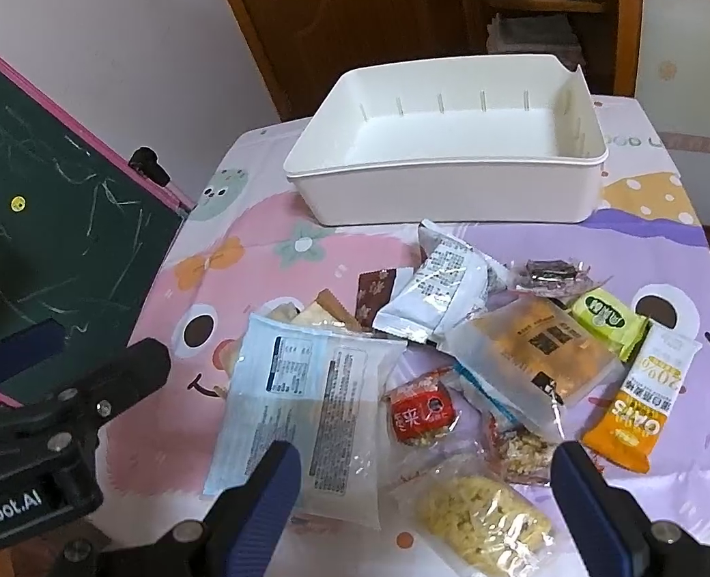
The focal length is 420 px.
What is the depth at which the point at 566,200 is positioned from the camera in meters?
0.342

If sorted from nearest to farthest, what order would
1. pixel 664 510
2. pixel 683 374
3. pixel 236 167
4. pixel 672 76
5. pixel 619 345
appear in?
pixel 664 510 < pixel 683 374 < pixel 619 345 < pixel 236 167 < pixel 672 76

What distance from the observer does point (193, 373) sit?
40.9cm

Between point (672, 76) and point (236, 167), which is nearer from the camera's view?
point (236, 167)

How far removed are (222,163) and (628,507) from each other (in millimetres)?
708

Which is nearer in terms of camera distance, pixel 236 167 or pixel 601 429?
pixel 601 429

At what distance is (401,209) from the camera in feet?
1.355

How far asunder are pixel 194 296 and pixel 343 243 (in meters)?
0.194

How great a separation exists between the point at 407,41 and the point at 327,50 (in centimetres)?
32.1

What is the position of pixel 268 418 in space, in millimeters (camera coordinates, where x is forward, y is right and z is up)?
(291, -65, -92)

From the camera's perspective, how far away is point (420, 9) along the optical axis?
4.193 ft

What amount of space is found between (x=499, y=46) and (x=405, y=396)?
118.1cm

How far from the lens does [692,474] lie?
7.96 inches

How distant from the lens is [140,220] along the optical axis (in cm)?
74.6

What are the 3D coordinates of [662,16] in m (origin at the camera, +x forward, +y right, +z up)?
(0.586, 0.626, 0.642)

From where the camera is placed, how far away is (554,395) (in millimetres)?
213

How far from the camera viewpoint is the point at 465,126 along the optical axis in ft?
1.690
